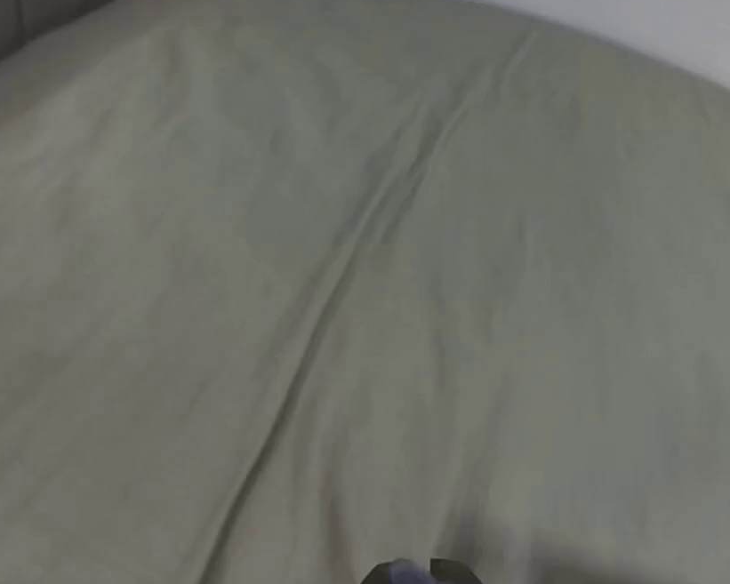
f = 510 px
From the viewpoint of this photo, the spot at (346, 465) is 19.7 centimeters away.
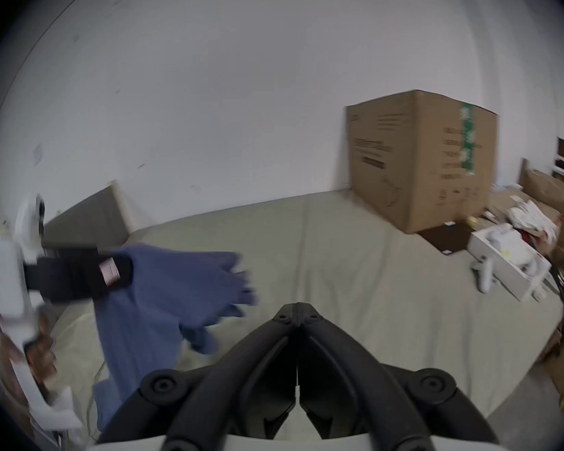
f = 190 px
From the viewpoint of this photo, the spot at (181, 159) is 97.8 centimeters away.
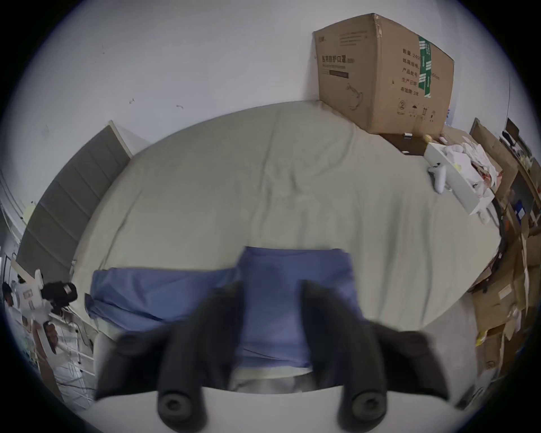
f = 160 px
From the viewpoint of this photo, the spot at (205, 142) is 61.0 centimeters away.
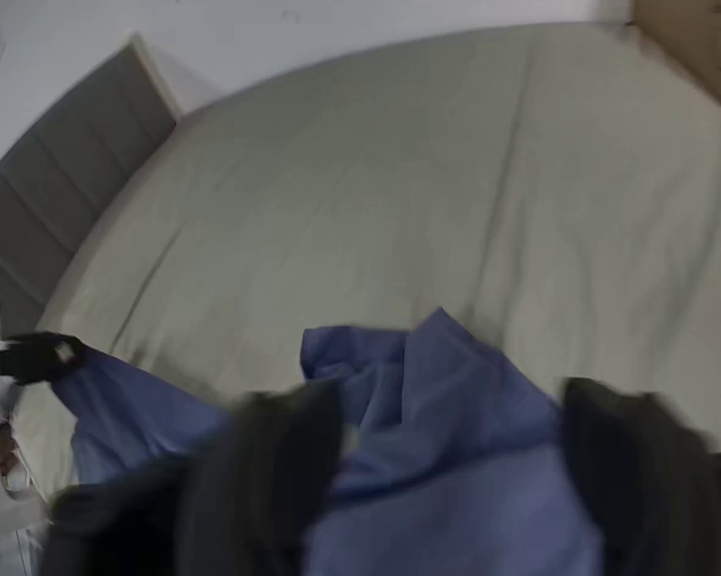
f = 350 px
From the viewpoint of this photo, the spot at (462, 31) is 68.5 centimeters away.
